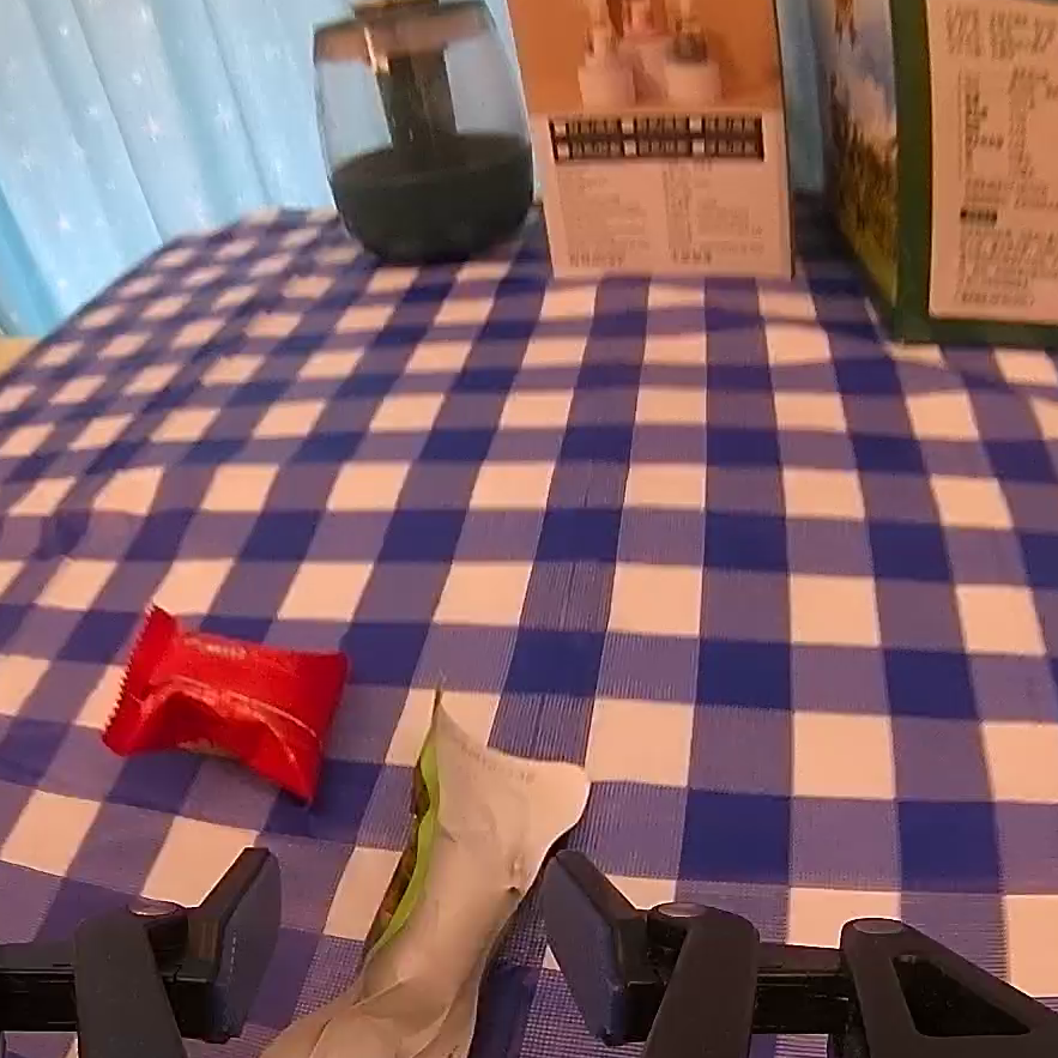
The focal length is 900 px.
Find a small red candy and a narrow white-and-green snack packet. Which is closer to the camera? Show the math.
Small red candy: pixel (216, 694), depth ≈ 24.5 cm
Narrow white-and-green snack packet: pixel (382, 1051), depth ≈ 18.2 cm
Compare the depths: 18.2 < 24.5
Answer: narrow white-and-green snack packet
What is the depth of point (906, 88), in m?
0.269
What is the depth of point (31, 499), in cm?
40.7
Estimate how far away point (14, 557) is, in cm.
37.7
